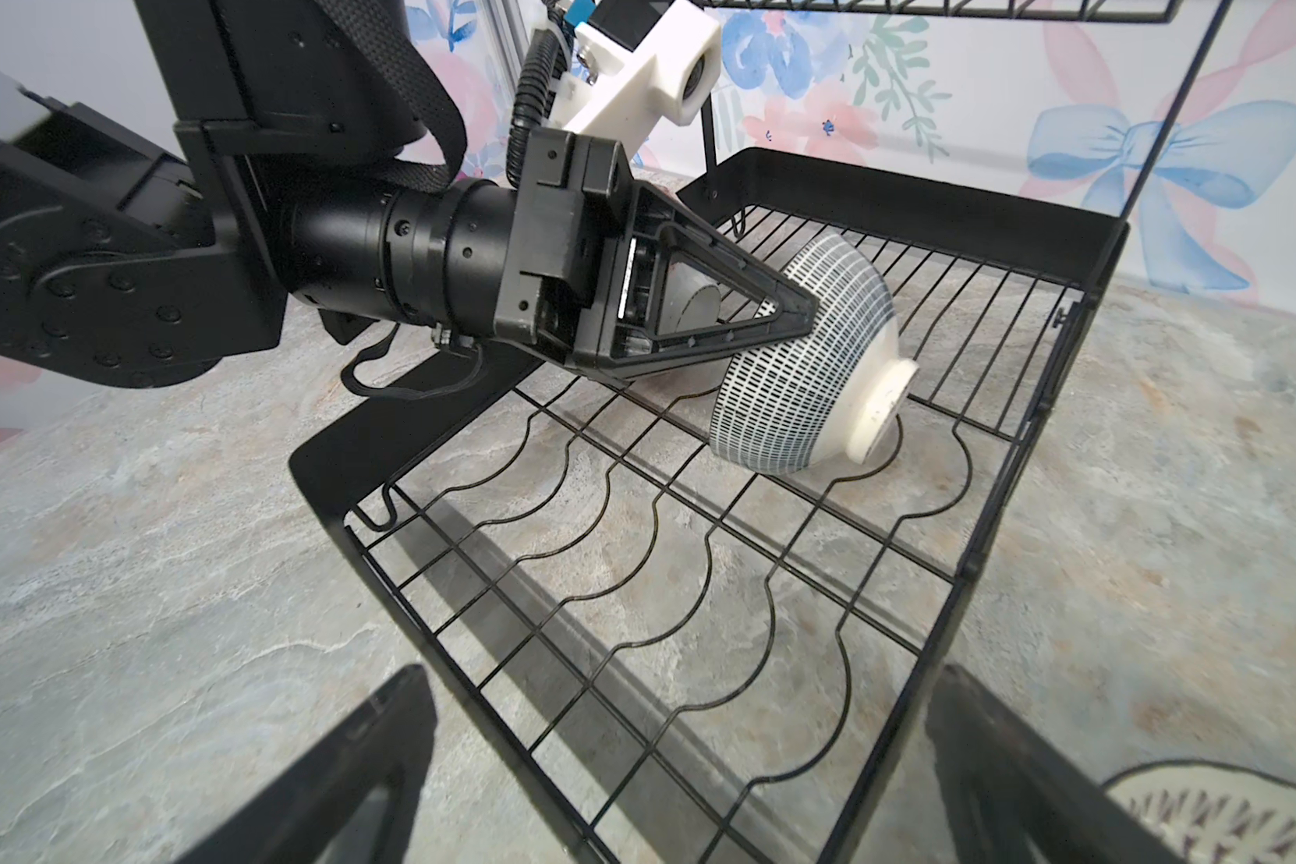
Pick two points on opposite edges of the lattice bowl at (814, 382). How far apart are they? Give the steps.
True span ≈ 9.4 cm
Edges: (763, 473), (879, 272)
Span in the image = √((879 − 763)² + (473 − 272)²) = 232 px
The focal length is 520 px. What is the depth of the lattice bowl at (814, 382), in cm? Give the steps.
Depth = focal length × true span / span in the image = 520 × 9.4 / 232 = 21.1 cm
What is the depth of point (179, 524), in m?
0.346
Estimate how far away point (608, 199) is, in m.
0.169
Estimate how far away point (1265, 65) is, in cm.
31.4
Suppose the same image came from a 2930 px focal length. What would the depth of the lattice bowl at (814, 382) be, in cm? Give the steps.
Depth = focal length × true span / span in the image = 2930 × 9.4 / 232 = 118.7 cm
